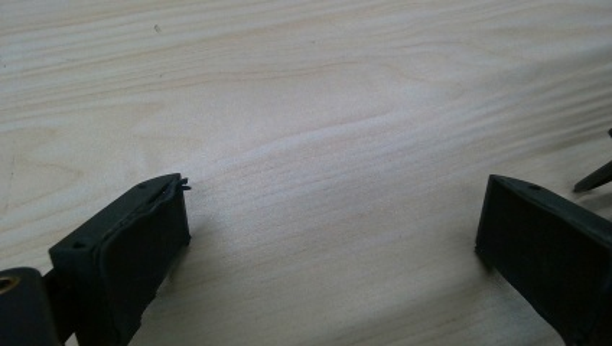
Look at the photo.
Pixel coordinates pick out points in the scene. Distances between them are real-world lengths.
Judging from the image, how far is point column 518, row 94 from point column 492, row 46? My estimate is 2.7 centimetres.
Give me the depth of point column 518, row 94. The camera is 12.4 centimetres from point column 518, row 94.
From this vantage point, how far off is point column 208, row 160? I'd estimate 11.2 centimetres.
